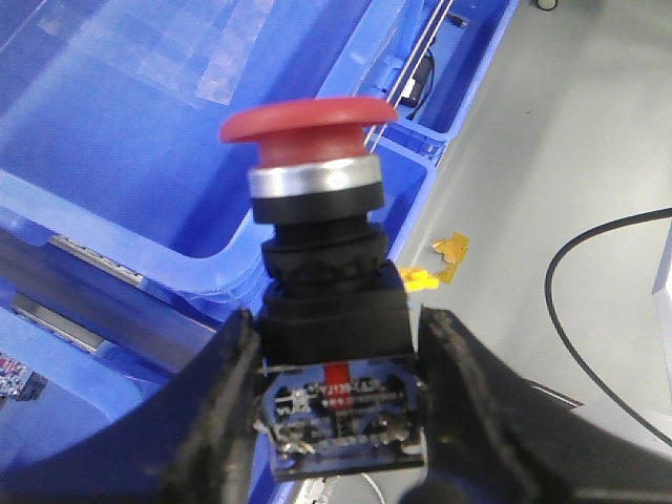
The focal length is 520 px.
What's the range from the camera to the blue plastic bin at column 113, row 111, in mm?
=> 428
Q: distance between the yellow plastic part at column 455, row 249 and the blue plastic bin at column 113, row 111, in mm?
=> 801
